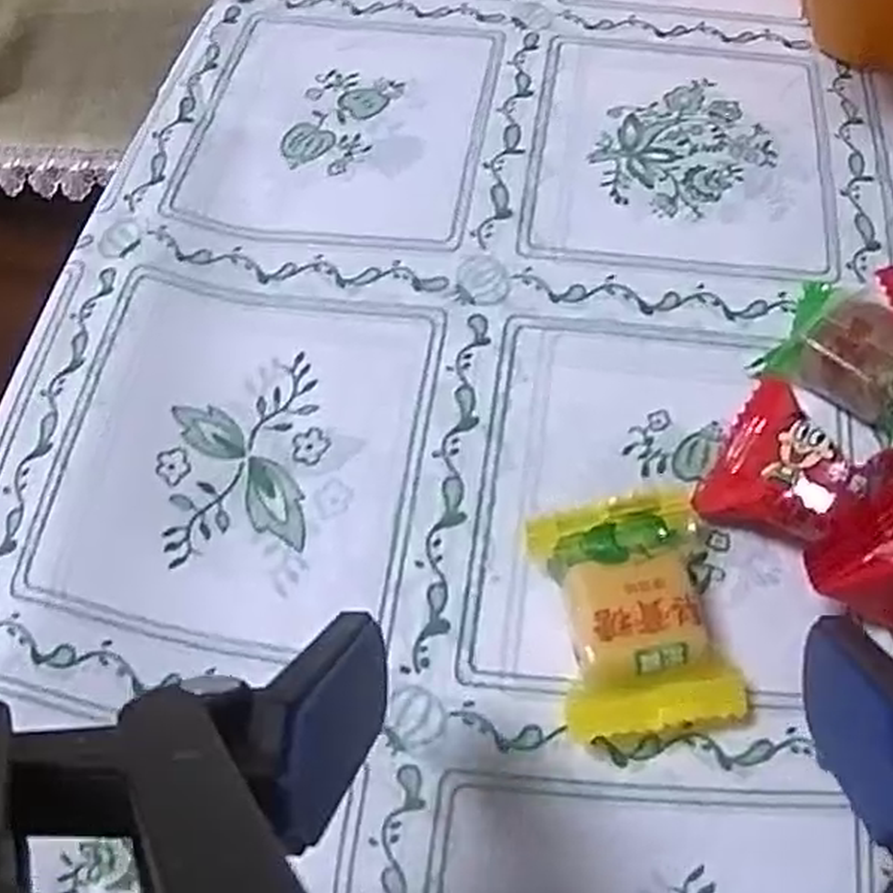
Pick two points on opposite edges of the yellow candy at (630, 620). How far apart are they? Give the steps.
Actual span ≈ 4.7 cm
Endpoints: (594, 503), (668, 743)
Apparent span = √((668 - 594)² + (743 - 503)²) = 251 px
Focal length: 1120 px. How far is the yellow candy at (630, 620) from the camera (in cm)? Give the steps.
Depth = focal length × actual span / apparent span = 1120 × 4.7 / 251 = 21.0 cm
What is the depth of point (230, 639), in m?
0.197
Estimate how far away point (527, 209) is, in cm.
26.4
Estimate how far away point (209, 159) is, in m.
0.268
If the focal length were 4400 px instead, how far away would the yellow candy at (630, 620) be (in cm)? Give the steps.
Depth = focal length × actual span / apparent span = 4400 × 4.7 / 251 = 82.4 cm
